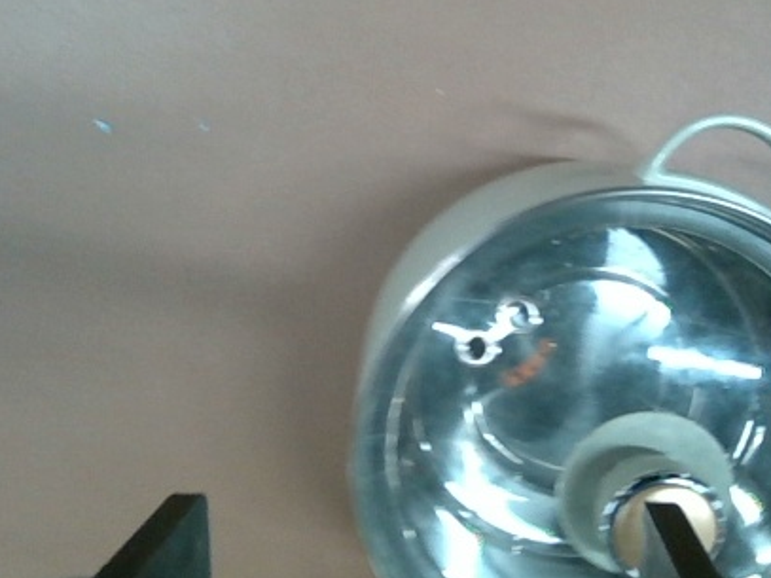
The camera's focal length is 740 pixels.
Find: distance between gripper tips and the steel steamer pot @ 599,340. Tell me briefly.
The steel steamer pot @ 599,340 is located 262 mm from the end effector's fingertips.
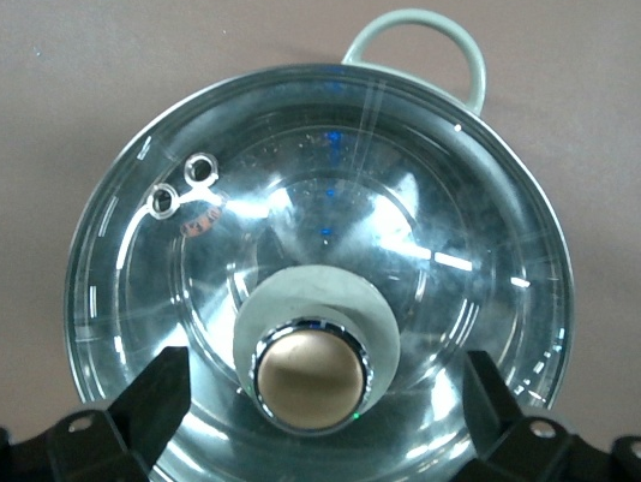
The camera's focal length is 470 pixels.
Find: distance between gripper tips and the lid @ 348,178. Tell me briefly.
The lid @ 348,178 is located 146 mm from the end effector's fingertips.
